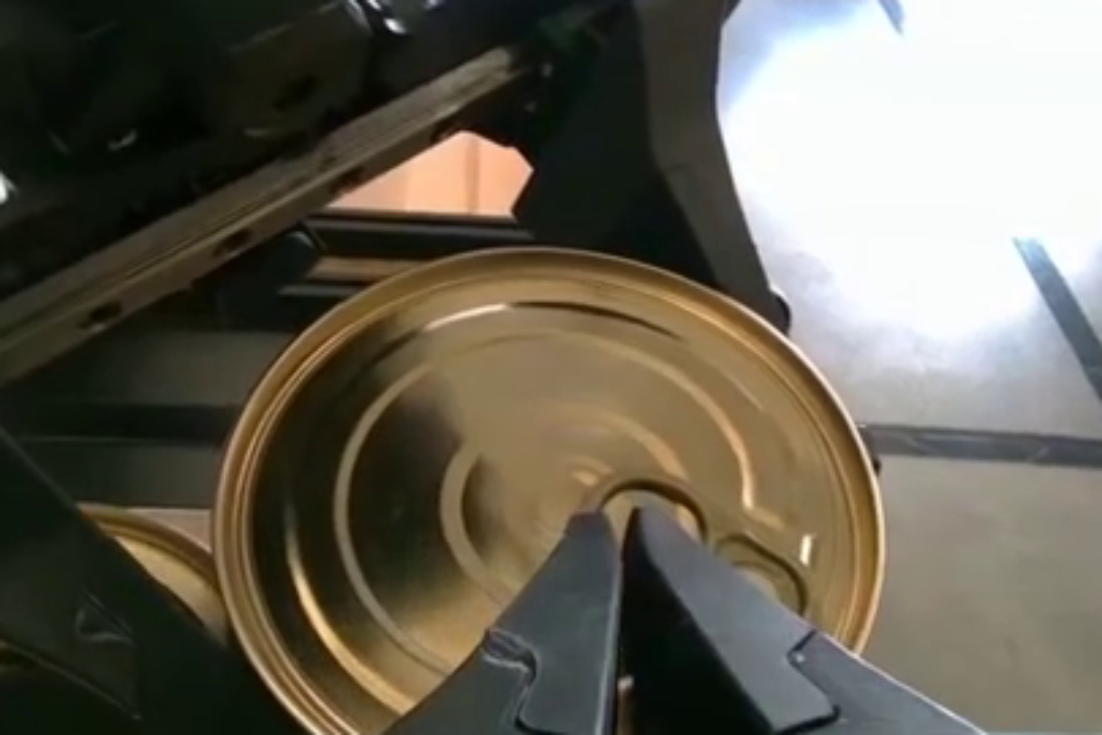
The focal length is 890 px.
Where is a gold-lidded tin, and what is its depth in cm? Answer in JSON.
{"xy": [534, 385], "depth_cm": 13.2}
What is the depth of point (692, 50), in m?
0.118
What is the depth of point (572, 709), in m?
0.063
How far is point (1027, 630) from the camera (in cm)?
124.1
